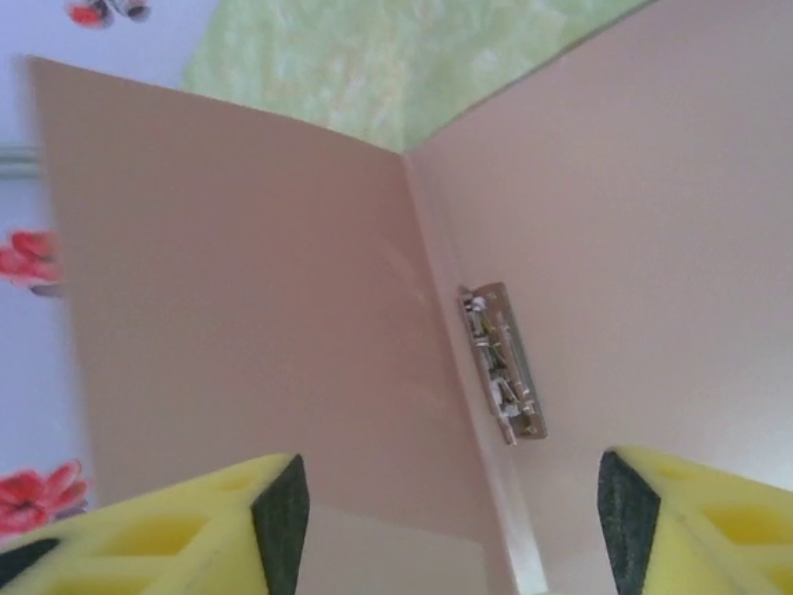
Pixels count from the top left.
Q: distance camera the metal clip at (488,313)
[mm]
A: 337
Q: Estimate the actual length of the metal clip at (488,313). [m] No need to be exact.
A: 0.10
